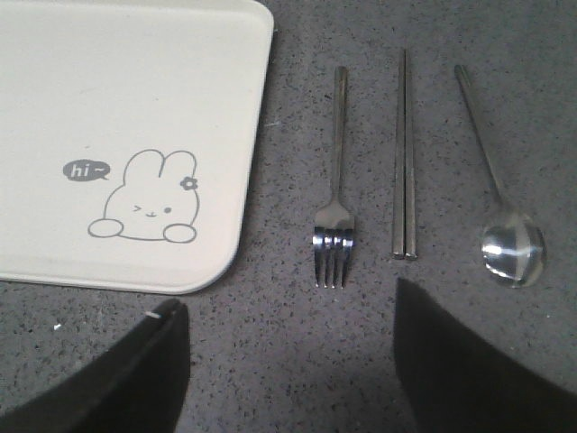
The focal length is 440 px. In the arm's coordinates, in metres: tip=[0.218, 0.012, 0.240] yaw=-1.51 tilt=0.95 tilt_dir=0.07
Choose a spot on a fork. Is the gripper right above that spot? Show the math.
Fork: at (334, 241)
Spot straight below the gripper: (300, 414)
Error right in the image: about 0.023 m
Error up in the image: about 0.093 m
Image right, in the arm's axes = (cos(yaw), sin(yaw)) = (cos(-1.51), sin(-1.51)) = (0.061, -0.998)
Image up, in the arm's axes = (-sin(yaw), cos(yaw)) = (0.998, 0.061)
Move = error right * image right + error up * image up = 0.023 * (0.061, -0.998) + 0.093 * (0.998, 0.061) = (0.094, -0.017) m
Goal = tip + move = (0.218, 0.012) + (0.094, -0.017) = (0.312, -0.005) m
Length of the move = sqrt(0.094^2 + (-0.017)^2) = 0.096 m
Lined up (within 0.02 m)? 0.096 >= 0.02, so no
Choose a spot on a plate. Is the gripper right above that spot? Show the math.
Plate: at (131, 98)
Spot straight below the gripper: (300, 414)
Error right in the image: about -0.122 m
Error up in the image: about 0.218 m
Image right, in the arm's axes = (cos(yaw), sin(yaw)) = (cos(-1.51), sin(-1.51)) = (0.061, -0.998)
Image up, in the arm's axes = (-sin(yaw), cos(yaw)) = (0.998, 0.061)
Move = error right * image right + error up * image up = -0.122 * (0.061, -0.998) + 0.218 * (0.998, 0.061) = (0.210, 0.135) m
Goal = tip + move = (0.218, 0.012) + (0.210, 0.135) = (0.428, 0.147) m
Length of the move = sqrt(0.210^2 + 0.135^2) = 0.250 m
Lined up (within 0.02 m)? 0.250 >= 0.02, so no
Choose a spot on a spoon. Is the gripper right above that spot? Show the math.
Spoon: at (511, 243)
Spot straight below the gripper: (300, 414)
Error right in the image: about 0.130 m
Error up in the image: about 0.092 m
Image right, in the arm's axes = (cos(yaw), sin(yaw)) = (cos(-1.51), sin(-1.51)) = (0.061, -0.998)
Image up, in the arm's axes = (-sin(yaw), cos(yaw)) = (0.998, 0.061)
Move = error right * image right + error up * image up = 0.130 * (0.061, -0.998) + 0.092 * (0.998, 0.061) = (0.100, -0.124) m
Goal = tip + move = (0.218, 0.012) + (0.100, -0.124) = (0.318, -0.112) m
Length of the move = sqrt(0.100^2 + (-0.124)^2) = 0.159 m
Lined up (within 0.02 m)? 0.159 >= 0.02, so no
